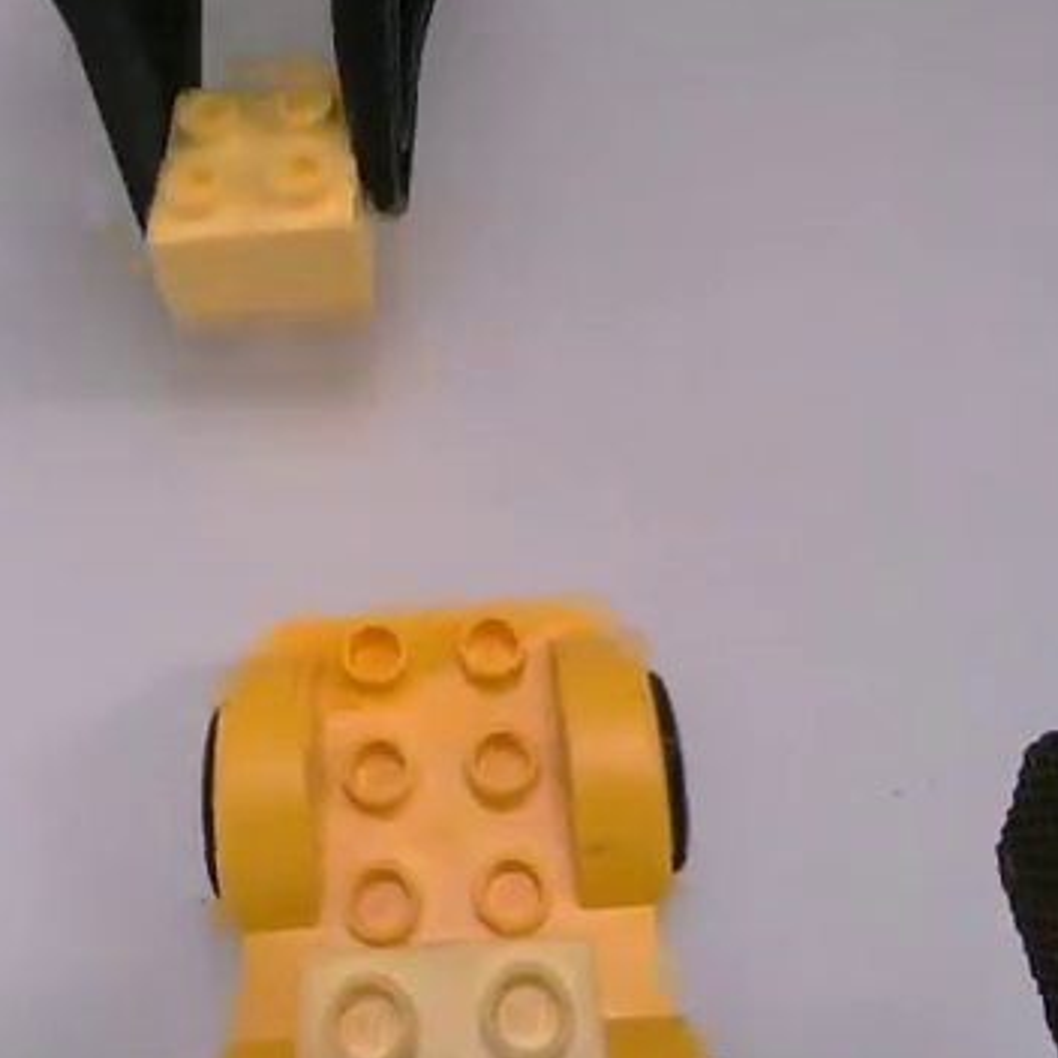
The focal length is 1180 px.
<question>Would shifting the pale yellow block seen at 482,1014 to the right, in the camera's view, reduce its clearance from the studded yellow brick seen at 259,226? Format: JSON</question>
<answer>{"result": "no"}</answer>
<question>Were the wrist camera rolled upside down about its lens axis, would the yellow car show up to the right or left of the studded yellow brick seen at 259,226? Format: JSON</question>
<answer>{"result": "left"}</answer>
